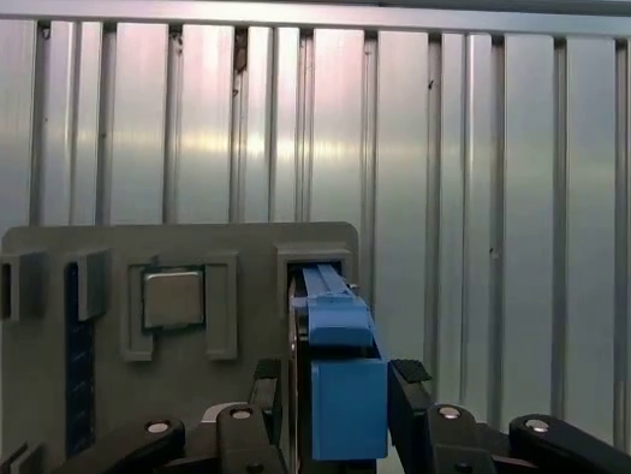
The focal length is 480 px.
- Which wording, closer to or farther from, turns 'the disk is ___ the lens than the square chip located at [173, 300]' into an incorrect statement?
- Farther from.
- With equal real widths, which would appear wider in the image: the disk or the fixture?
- The disk.
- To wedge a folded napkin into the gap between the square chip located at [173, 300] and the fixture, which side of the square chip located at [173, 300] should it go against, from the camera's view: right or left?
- Left.
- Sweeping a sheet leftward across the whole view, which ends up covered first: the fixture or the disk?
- The disk.
